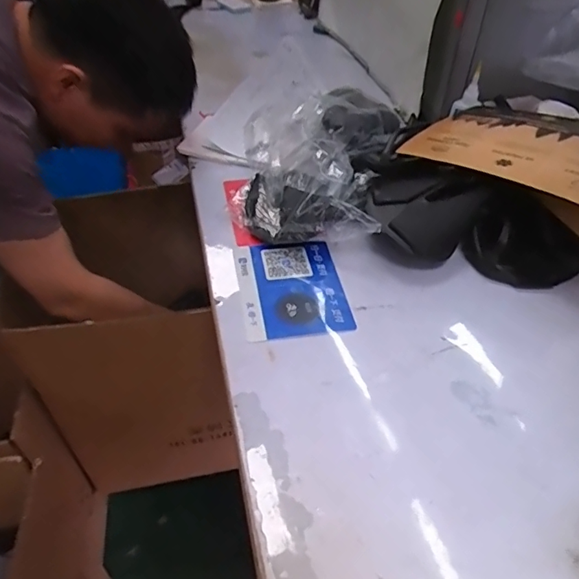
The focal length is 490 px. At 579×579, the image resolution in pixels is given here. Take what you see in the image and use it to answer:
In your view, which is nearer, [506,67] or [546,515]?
[546,515]

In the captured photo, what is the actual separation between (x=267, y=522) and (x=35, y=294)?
476 mm

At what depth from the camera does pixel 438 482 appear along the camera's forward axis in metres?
0.41

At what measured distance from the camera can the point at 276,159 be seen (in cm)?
61.5

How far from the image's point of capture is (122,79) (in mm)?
649

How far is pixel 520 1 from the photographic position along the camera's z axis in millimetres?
702

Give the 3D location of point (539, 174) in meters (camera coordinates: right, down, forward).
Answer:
(0.275, -0.126, 0.543)

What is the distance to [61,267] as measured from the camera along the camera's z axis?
0.67 meters

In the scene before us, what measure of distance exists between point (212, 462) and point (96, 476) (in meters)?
0.25

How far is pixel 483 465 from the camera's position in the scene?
1.397 ft

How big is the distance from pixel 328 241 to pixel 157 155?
1274 mm

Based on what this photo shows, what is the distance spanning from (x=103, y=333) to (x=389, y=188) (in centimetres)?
45.2

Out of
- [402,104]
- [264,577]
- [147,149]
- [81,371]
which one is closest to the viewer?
[264,577]

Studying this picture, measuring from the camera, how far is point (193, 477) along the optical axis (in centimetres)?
107.4

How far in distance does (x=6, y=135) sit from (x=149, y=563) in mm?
884

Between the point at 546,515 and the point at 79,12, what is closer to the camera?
the point at 546,515

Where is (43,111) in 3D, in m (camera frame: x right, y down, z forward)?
(-0.316, -0.228, 0.633)

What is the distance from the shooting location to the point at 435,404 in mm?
463

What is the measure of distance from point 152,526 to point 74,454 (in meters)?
0.26

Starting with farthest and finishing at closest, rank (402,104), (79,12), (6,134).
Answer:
(402,104) > (6,134) > (79,12)

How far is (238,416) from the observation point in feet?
1.47

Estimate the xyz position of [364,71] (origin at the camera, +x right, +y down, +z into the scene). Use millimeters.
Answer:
(160, -462, 1048)

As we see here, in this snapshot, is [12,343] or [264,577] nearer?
[264,577]
